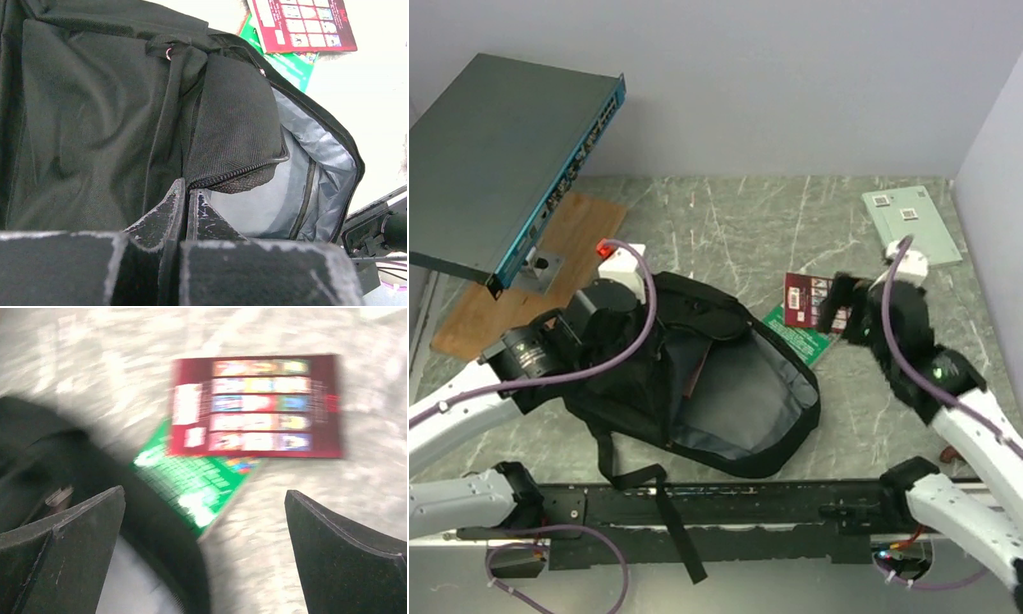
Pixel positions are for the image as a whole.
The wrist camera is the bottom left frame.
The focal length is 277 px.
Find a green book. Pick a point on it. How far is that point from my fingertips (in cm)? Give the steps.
Where the fingertips would meet: pixel (203, 494), depth ~ 14.9 cm
Green book: pixel (194, 480), depth ~ 32.3 cm
Ahead = object depth - fingertip depth = 32.3 - 14.9 = 17.4 cm
Right of the fingertips ~ -1.8 cm
Down from the fingertips ~ 0.5 cm
Distance = sqrt(ahead**2 + right**2 + down**2) = sqrt(17.4**2 + (-1.8)**2 + 0.5**2) = 17.5 cm
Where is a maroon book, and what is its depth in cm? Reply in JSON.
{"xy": [258, 403], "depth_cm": 32.4}
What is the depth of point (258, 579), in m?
0.308
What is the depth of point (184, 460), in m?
0.330
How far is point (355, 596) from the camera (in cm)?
7.4
